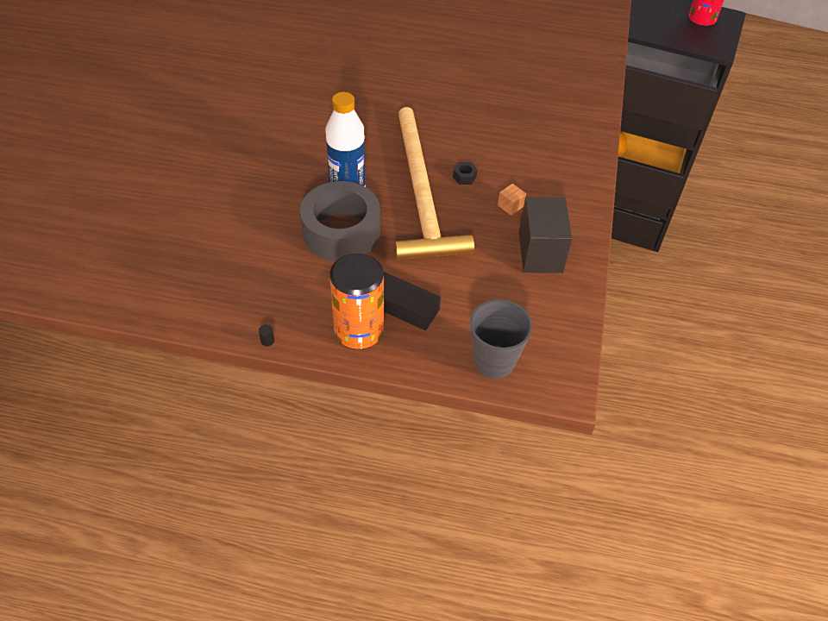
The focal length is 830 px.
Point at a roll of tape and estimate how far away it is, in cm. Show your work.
Position in the image: (340, 203)
Edges: (301, 221), (379, 221)
Apparent size = 379 - 301 = 78 px
Physical size ~ 11.0 cm
Depth = focal length * physical size / apparent size = 830 * 11.0 / 78 = 117.1 cm
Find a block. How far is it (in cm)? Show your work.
Position in the image: (544, 235)
Edges: (544, 272), (546, 197)
Apparent size = sqrt((546 - 544)**2 + (272 - 197)**2) = 75 px
Physical size ~ 10.3 cm
Depth = focal length * physical size / apparent size = 830 * 10.3 / 75 = 114.0 cm
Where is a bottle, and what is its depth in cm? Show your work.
Position in the image: (345, 141)
Edges: (342, 92), (347, 181)
Apparent size = sqrt((347 - 342)**2 + (181 - 92)**2) = 89 px
Physical size ~ 13.3 cm
Depth = focal length * physical size / apparent size = 830 * 13.3 / 89 = 124.0 cm
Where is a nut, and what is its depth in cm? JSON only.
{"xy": [463, 170], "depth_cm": 129.3}
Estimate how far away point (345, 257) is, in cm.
102.4
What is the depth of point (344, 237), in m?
1.143
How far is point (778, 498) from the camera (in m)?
1.901
